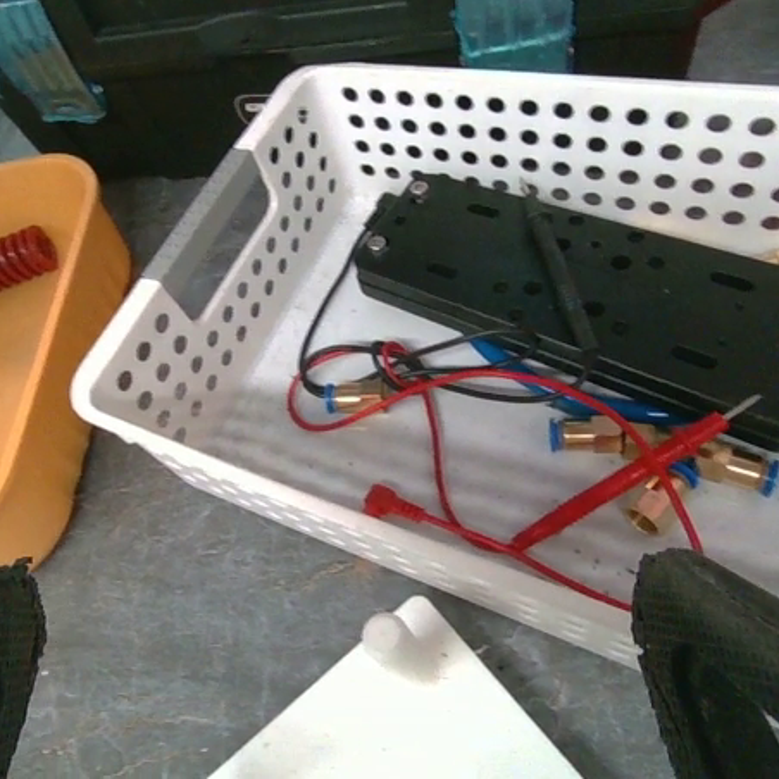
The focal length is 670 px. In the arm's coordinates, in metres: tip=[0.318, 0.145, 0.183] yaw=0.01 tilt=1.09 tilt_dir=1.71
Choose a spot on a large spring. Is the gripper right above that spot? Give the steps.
Large spring: pixel (24, 254)
Going straight down, the gripper lands at: (434, 726)
Offset right in the image ≈ -0.219 m
Offset up in the image ≈ 0.252 m
Image right, in the arm's axes = (cos(yaw), sin(yaw)) = (cos(0.01), sin(0.01)) = (1.000, 0.010)
Image up, in the arm's axes = (-sin(yaw), cos(yaw)) = (-0.010, 1.000)
Move = offset right × image right + offset up × image up = -0.219 × (1.000, 0.010) + 0.252 × (-0.010, 1.000) = (-0.222, 0.250) m
Goal = tip + move = (0.318, 0.145) + (-0.222, 0.250) = (0.096, 0.395) m
Distance to move = √((-0.222)² + 0.250²) = 0.334 m
Lined up (within 0.02 m)? 0.334 ≥ 0.02, so no
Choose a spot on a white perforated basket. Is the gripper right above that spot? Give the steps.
White perforated basket: pixel (733, 168)
Going straight down, the gripper lands at: (434, 726)
Offset right in the image ≈ 0.142 m
Offset up in the image ≈ 0.191 m
Image right, in the arm's axes = (cos(yaw), sin(yaw)) = (cos(0.01), sin(0.01)) = (1.000, 0.010)
Image up, in the arm's axes = (-sin(yaw), cos(yaw)) = (-0.010, 1.000)
Move = offset right × image right + offset up × image up = 0.142 × (1.000, 0.010) + 0.191 × (-0.010, 1.000) = (0.140, 0.192) m
Goal = tip + move = (0.318, 0.145) + (0.140, 0.192) = (0.458, 0.337) m
Distance to move = √(0.140² + 0.192²) = 0.238 m
Lined up (within 0.02 m)? 0.238 ≥ 0.02, so no
